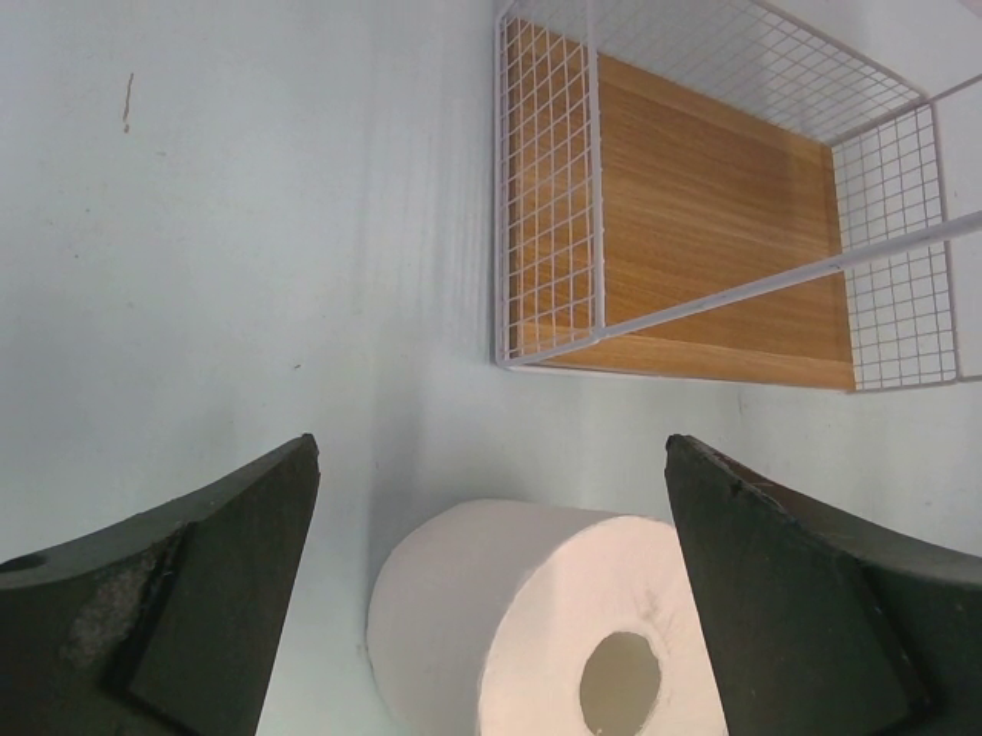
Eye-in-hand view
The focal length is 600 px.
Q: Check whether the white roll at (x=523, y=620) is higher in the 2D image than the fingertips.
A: no
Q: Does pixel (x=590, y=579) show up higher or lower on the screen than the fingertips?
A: lower
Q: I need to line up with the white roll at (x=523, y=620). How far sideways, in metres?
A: right by 0.010
